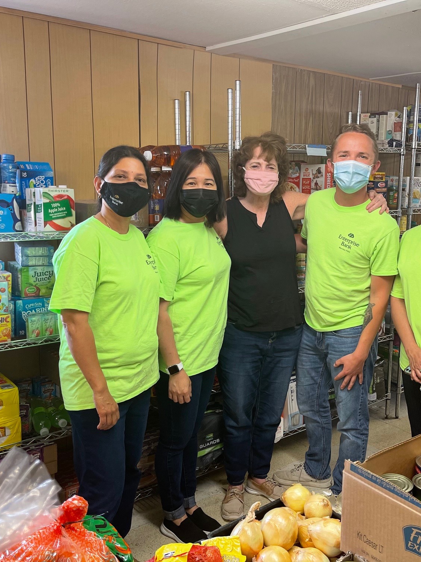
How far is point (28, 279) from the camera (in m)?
2.201
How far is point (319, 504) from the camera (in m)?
1.235
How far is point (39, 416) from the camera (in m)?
2.309
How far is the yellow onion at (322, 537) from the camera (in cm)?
114.6
